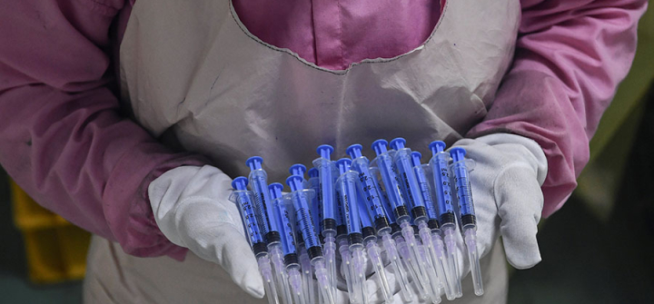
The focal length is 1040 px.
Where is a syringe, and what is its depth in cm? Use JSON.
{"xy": [445, 213], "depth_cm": 82.0}
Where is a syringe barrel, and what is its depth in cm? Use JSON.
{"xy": [326, 187], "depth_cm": 82.6}
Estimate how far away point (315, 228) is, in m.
0.82
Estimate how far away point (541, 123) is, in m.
0.89
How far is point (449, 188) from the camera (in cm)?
83.5
